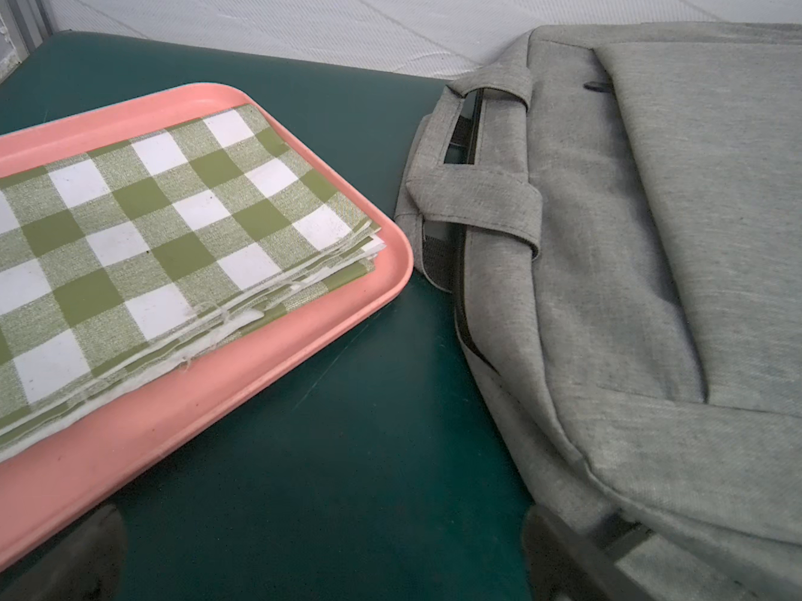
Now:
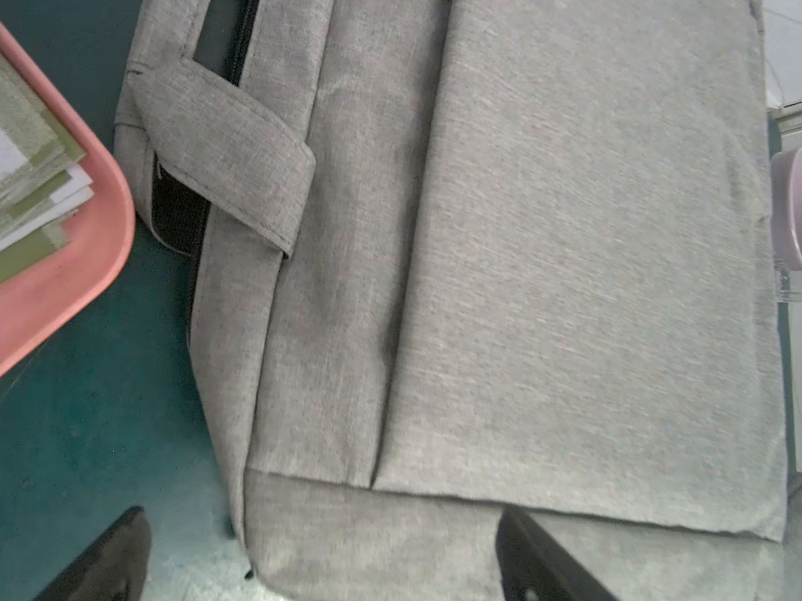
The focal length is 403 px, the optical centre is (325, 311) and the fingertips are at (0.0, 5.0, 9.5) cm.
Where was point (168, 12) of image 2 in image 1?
[423, 159]
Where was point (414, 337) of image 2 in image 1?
[692, 270]
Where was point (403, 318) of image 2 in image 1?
[672, 263]
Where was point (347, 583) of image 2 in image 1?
[723, 486]
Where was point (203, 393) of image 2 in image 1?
[487, 341]
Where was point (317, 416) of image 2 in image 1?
[609, 343]
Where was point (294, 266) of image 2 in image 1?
[544, 258]
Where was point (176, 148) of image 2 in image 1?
[441, 203]
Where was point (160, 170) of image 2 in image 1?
[424, 235]
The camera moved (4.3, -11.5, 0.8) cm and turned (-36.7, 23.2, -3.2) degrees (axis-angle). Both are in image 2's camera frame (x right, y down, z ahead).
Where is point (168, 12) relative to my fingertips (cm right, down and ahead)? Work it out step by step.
Match in image 1: (423, 159)
Lens distortion: small
With the camera's turn undone = (423, 159) rotated by (36.7, -23.2, 3.2) degrees = (285, -297)
Shift in y = -297 − 12 = -309 px
Pixels from centre = -297 − 311 = -608 px
Depth = (focal length × move down − pixels from centre × move ahead) ÷ shift = (403 × (-11.5) − (-608) × 0.8) ÷ (-309) = (-4634.5 − (-486.4)) ÷ (-309) = -4148.1 ÷ (-309) = 13.4 cm
Right of the camera ≈ -5.2 cm
Down from the camera ≈ -9.3 cm
From the fingertips = (right, down, depth) − fingertips = (-5.2, -9.3, 13.4) − (0.0, 5.0, 9.5) = (-5.2, -14.3, 3.9) cm
Would the fingertips close on that exact spot? no
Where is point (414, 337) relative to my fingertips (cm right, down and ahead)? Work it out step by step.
Match in image 1: (692, 270)
Lens distortion: small
With the camera's turn undone = (692, 270) rotated by (36.7, -23.2, 3.2) degrees = (525, 18)
Shift in y = 18 − 337 = -319 px
Pixels from centre = 18 − 311 = -293 px
Depth = (focal length × move down − pixels from centre × move ahead) ÷ shift = (403 × (-11.5) − (-293) × 0.8) ÷ (-319) = (-4634.5 − (-234.4)) ÷ (-319) = -4400.1 ÷ (-319) = 13.8 cm
Right of the camera = (x − centre x) × depth ÷ focal length = (414 − 325) × 13.8 ÷ 403 = 3.0 cm
Down from the camera = (y − centre y) × depth ÷ focal length = (337 − 311) × 13.8 ÷ 403 = 0.9 cm
From the fingertips = (right, down, depth) − fingertips = (3.0, 0.9, 13.8) − (0.0, 5.0, 9.5) = (3.0, -4.1, 4.3) cm
Would the fingertips close on that exact spot? no
